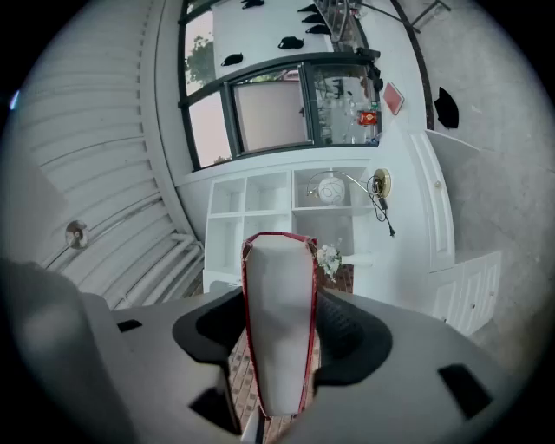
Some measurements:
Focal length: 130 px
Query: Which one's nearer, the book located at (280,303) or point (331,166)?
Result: book located at (280,303)
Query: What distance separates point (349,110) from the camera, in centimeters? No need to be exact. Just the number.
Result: 115
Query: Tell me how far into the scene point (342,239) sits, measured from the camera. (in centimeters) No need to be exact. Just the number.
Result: 101
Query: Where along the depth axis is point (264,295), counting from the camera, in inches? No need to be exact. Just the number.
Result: 4
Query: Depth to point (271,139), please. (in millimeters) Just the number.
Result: 1425
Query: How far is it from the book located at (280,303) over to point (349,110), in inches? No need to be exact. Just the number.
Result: 75
